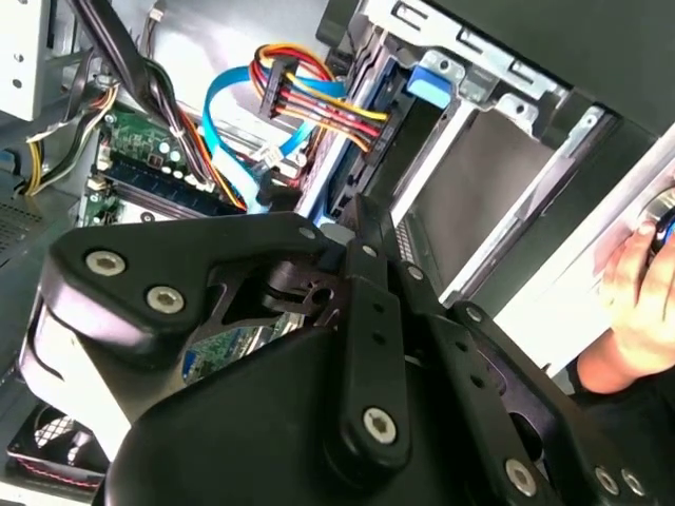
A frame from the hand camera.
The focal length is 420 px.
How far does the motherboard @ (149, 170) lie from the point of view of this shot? Close to 32 centimetres.
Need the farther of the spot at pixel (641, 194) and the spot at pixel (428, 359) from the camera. The spot at pixel (641, 194).
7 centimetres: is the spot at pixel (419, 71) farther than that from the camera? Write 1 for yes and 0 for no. 1
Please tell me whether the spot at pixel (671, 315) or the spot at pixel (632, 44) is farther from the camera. The spot at pixel (671, 315) is the more distant one.
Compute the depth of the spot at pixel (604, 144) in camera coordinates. About 16 centimetres from the camera.
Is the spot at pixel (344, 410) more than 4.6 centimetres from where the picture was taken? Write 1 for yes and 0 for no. 1
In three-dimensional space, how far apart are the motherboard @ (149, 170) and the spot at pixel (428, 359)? My estimate is 30 centimetres.
